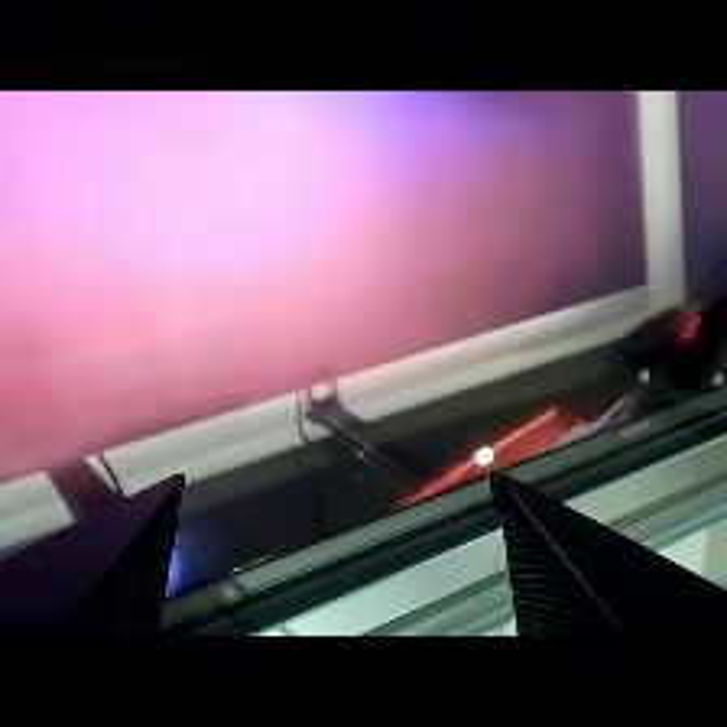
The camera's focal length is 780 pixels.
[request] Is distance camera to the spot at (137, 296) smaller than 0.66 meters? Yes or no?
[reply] Yes
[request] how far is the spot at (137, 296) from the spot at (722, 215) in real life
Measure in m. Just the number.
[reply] 0.291
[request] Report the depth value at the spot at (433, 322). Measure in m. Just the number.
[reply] 0.351
